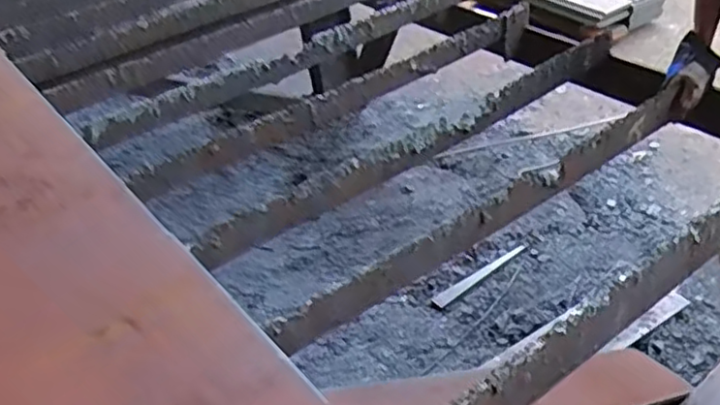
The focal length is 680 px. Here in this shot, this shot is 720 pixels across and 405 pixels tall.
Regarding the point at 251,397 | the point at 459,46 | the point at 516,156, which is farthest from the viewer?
the point at 516,156

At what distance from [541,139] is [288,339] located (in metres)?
1.80

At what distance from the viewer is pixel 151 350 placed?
104.5 centimetres

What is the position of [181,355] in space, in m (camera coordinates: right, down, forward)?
(-0.252, 0.220, 1.009)

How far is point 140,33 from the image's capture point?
2357 mm

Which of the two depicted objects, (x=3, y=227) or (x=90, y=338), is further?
(x=3, y=227)

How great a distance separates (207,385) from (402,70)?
1096mm

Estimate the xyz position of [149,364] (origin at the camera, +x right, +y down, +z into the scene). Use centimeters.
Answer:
(-30.0, 23.6, 102.3)

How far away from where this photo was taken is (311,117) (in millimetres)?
1684

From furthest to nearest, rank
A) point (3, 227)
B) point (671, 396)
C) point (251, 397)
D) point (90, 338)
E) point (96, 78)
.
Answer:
point (96, 78) > point (671, 396) > point (3, 227) > point (90, 338) > point (251, 397)

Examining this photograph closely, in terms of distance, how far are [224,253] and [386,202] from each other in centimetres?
124.6

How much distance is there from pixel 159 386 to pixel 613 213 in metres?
1.77

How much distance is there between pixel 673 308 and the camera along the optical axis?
1.87m

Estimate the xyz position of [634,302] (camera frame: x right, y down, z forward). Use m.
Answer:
(0.456, 0.167, 1.082)

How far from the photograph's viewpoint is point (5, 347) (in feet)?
3.72

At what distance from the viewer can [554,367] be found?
3.302 feet

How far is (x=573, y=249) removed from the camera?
218.9 cm

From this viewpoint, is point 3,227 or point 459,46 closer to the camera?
point 3,227

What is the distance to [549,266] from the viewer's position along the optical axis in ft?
7.05

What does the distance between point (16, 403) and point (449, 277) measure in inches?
55.26

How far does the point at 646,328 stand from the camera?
1822 mm

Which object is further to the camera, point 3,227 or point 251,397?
point 3,227

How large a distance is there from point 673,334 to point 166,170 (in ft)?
4.57
